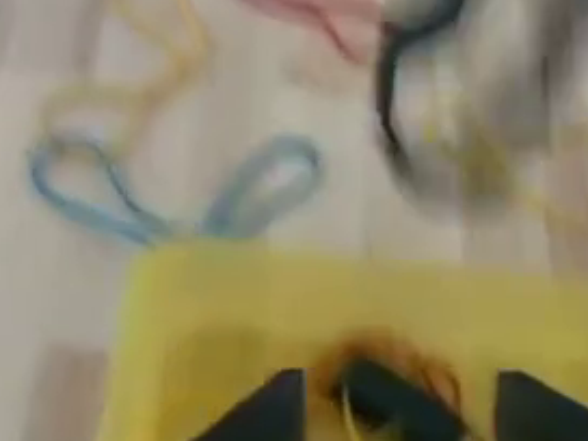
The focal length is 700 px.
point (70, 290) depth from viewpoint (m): 0.292
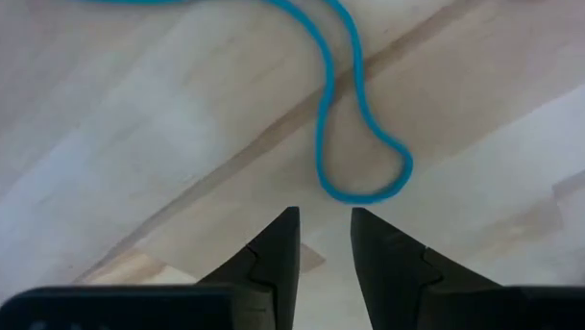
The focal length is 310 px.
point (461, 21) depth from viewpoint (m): 0.086
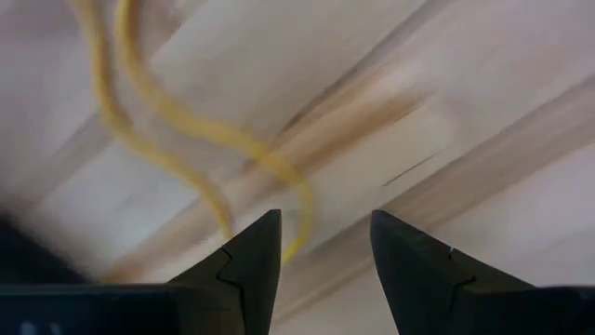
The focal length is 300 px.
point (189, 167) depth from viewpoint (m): 0.112
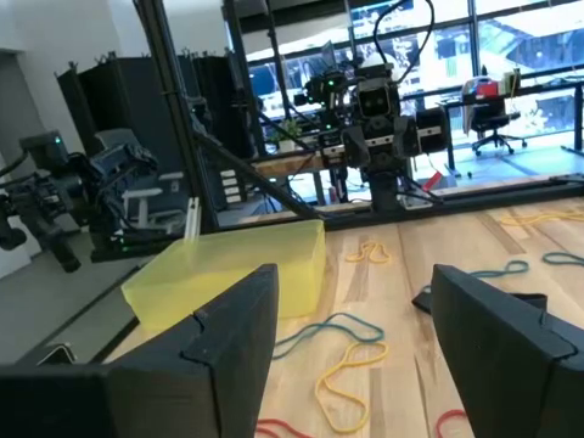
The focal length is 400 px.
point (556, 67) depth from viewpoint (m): 3.515
